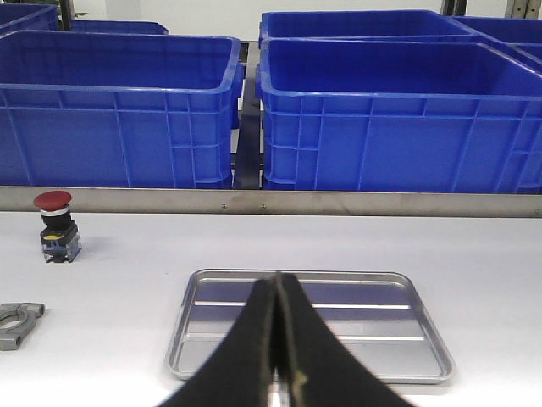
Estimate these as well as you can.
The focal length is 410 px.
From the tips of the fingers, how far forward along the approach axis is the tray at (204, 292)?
26.7 cm
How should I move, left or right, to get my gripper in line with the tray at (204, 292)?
Left
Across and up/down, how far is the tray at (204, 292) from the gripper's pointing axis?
6.9 cm left and 17.4 cm down
